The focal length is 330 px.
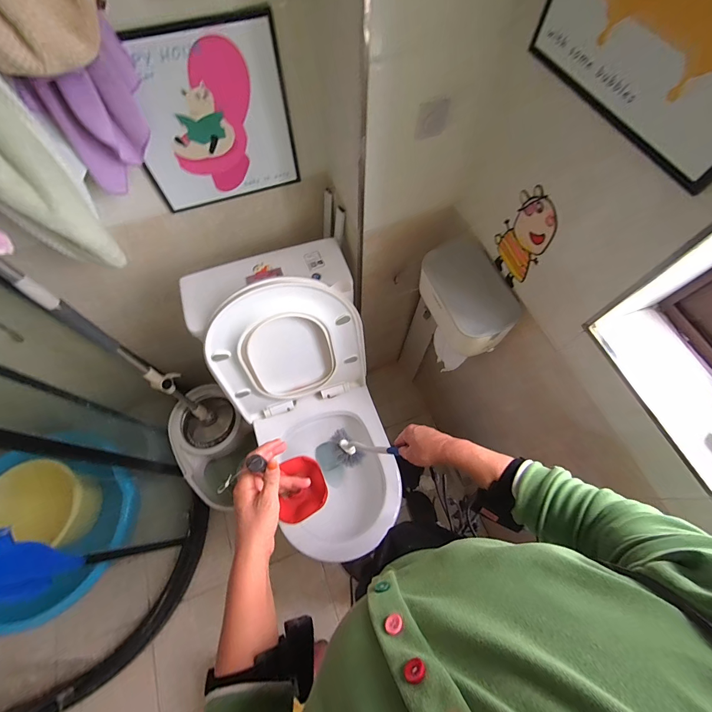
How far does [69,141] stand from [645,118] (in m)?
0.794

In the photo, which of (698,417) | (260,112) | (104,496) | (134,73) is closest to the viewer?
(698,417)

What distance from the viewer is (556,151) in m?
0.469

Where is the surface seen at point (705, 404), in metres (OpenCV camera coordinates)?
(0.487, 0.068, 0.456)

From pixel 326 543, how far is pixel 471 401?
596 mm

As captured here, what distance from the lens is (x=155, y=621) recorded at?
1155 millimetres

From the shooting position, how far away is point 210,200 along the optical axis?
0.748 m

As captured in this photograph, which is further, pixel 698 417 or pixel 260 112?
pixel 260 112

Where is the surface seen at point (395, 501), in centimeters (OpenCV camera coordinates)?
(11.3, 41.9, 94.4)

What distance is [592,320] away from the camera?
0.499 metres

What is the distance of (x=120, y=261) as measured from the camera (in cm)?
66.3

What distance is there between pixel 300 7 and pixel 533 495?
811 millimetres

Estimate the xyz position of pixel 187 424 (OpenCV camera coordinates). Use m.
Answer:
(-0.616, 0.248, 1.195)

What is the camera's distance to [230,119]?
620 millimetres

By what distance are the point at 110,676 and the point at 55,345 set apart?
109.2 cm

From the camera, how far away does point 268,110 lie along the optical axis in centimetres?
62.9

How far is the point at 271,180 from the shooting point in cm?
75.8

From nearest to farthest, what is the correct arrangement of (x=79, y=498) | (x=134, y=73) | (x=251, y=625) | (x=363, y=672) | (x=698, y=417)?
(x=363, y=672), (x=251, y=625), (x=698, y=417), (x=134, y=73), (x=79, y=498)

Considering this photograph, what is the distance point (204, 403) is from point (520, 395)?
0.990 m

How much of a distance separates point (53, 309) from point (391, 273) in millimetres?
777

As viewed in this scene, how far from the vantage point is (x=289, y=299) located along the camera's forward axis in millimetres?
709

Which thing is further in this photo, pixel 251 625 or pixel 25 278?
pixel 25 278

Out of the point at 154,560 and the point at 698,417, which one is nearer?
the point at 698,417
